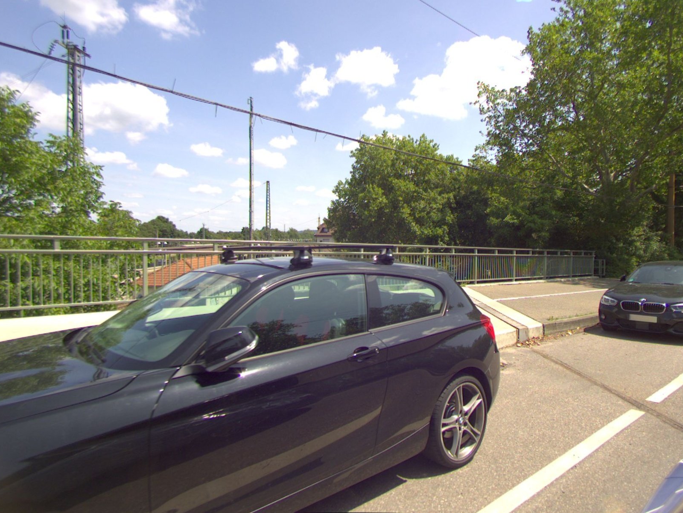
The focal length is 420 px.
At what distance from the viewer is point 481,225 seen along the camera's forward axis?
23.6 meters

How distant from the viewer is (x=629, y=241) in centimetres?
2445

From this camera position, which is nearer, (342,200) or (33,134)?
(33,134)

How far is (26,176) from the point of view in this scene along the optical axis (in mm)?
9621

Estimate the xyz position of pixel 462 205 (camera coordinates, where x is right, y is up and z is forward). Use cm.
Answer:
(688, 275, 2371)

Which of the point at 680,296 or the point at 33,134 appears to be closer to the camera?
the point at 680,296

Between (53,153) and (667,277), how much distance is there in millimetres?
16483

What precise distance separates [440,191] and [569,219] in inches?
291

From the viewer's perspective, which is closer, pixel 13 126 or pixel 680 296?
pixel 680 296

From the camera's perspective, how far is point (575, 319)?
8399mm

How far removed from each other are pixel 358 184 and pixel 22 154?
48.5 meters

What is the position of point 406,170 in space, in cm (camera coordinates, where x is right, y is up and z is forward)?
(762, 970, 4944)

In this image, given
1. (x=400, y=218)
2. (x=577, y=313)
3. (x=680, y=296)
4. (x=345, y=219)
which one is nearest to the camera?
(x=680, y=296)

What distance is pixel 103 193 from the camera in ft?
40.3

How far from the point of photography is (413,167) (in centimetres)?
5249

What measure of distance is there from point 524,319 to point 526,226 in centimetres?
1248

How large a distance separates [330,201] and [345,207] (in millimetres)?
2787

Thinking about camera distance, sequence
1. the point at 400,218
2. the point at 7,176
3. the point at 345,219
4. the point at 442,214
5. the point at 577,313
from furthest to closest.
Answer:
the point at 345,219 → the point at 400,218 → the point at 442,214 → the point at 7,176 → the point at 577,313

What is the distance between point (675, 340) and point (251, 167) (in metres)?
53.1

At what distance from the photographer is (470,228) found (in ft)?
76.7

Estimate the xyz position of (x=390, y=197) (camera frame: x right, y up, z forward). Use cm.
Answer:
(568, 656, 4857)

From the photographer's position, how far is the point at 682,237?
30751mm

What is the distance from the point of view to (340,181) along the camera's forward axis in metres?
57.7
